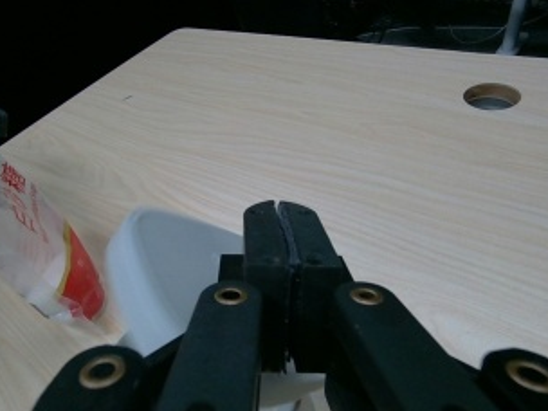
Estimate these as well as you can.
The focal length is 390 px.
Which is at a greater distance from the camera, the surface at column 287, row 231 or the surface at column 359, row 231? the surface at column 359, row 231
Measure the surface at column 141, row 83 to the surface at column 287, row 231, straight line. 555 mm
The surface at column 514, row 323: less than 100 mm from camera? Return a boolean. false
How far do you reckon the surface at column 514, row 323 is from the surface at column 314, row 157? 212 mm
The surface at column 359, row 231 to the surface at column 22, row 137, how far? 494 mm
